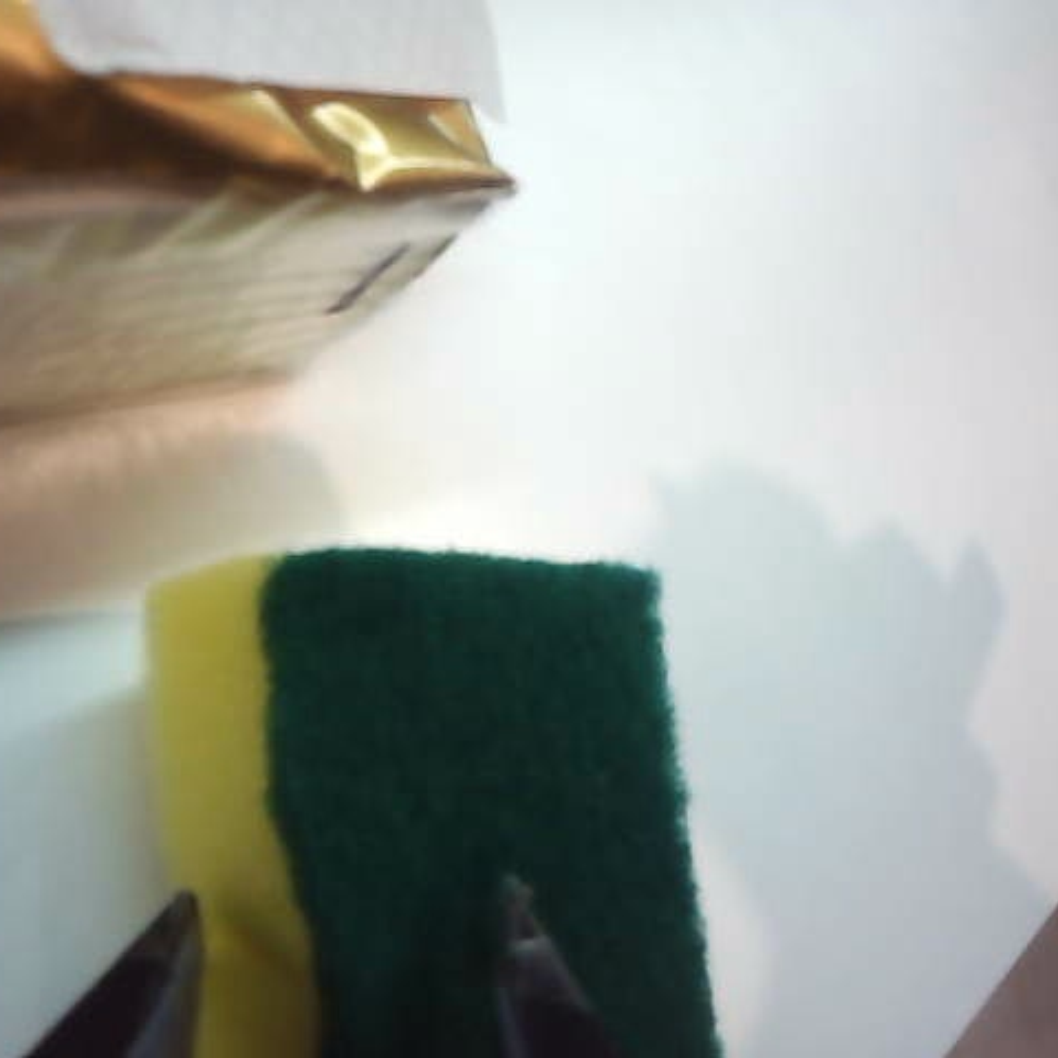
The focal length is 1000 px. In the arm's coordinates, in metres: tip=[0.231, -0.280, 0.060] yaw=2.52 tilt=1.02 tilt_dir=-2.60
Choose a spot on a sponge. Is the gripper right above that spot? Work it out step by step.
Sponge: pixel (395, 728)
Going straight down, the gripper lands at: (348, 932)
Gap right in the picture ≈ -0.001 m
Gap up in the picture ≈ 0.018 m
Picture right, in the arm's axes = (cos(yaw), sin(yaw)) = (cos(2.52), sin(2.52)) = (-0.813, 0.582)
Picture up, in the arm's axes = (-sin(yaw), cos(yaw)) = (-0.582, -0.813)
Move = gap right × picture right + gap up × picture up = -0.001 × (-0.813, 0.582) + 0.018 × (-0.582, -0.813) = (-0.010, -0.015) m
New position = tip + move = (0.231, -0.280) + (-0.010, -0.015) = (0.221, -0.295) m
Length of the move = √((-0.010)² + (-0.015)²) = 0.018 m
Lined up (within 0.02 m)? 0.018 < 0.02, so yes
